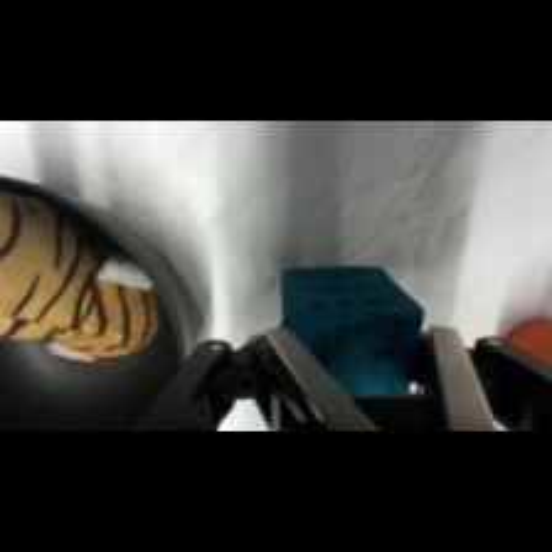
Which has more distance from the camera: the blue cube at x=351, y=309 or the point at x=94, y=314?
Answer:
point at x=94, y=314
Straight-line distance, the point at x=333, y=232 to the blue cube at x=351, y=309 (cm)? Just the number.
Answer:
7.9
How far from the camera would you say the point at x=417, y=269 is (cm)? Just the number.
Answer:
19.1
Tell me how far into the scene the point at x=225, y=205 sits, measured from the camera. Give it in cm. Just the number.
Answer:
18.6
Tell me the distance from the camera to the point at x=333, y=232. Give it in cm. Just the number.
Answer:
18.7
In this picture, how far from the camera is the point at x=227, y=149 (cm)? Just the number.
Answer:
17.8
